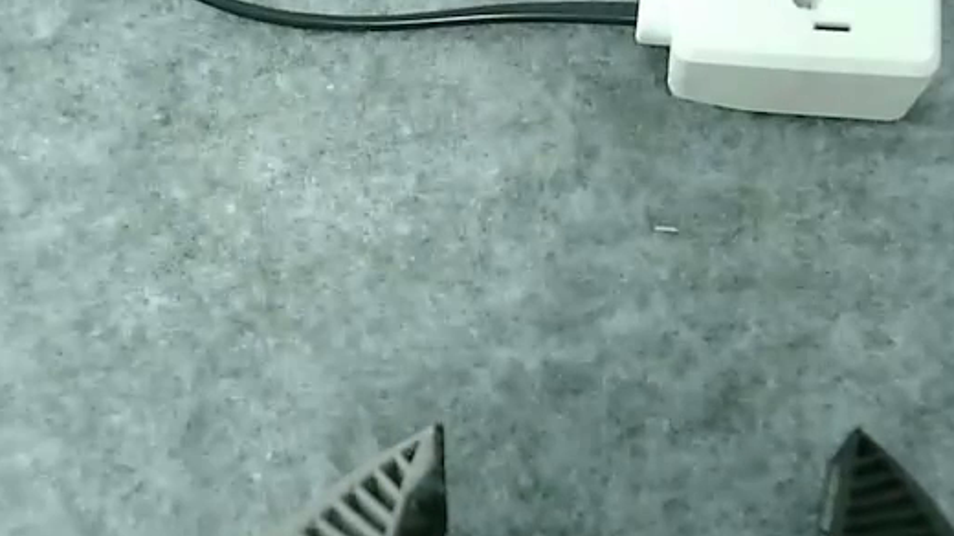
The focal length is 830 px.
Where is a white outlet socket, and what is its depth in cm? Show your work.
Location: (804, 26)
Edges: (637, 21), (940, 33)
Size in pixels = √((940 - 637)² + (33 - 21)²) = 303 px
Actual size ≈ 5.6 cm
Distance from the camera = focal length · actual size / size in pixels = 830 · 5.6 / 303 = 15.3 cm
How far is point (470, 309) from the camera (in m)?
0.161
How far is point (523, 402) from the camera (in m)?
0.156
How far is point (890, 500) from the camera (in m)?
0.101
